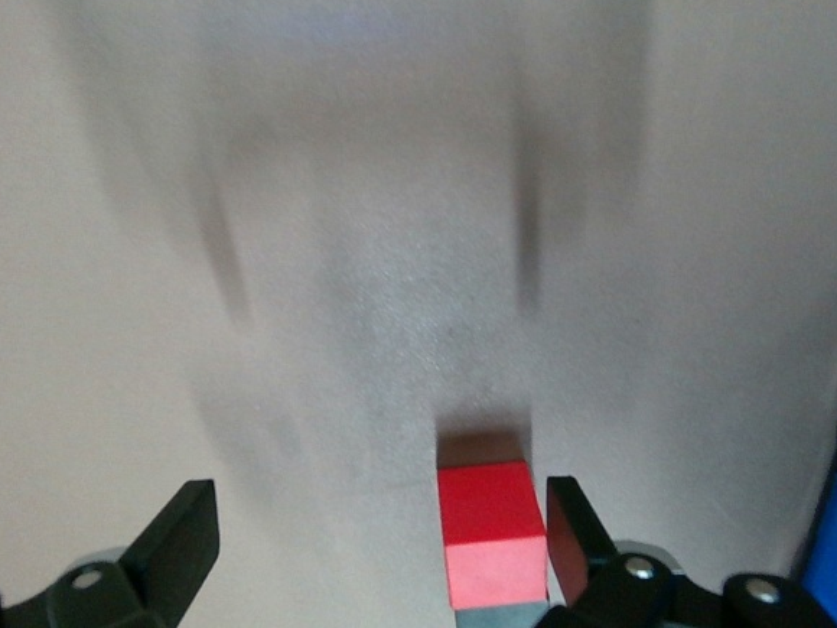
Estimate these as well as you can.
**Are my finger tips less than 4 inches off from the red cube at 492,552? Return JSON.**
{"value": true}

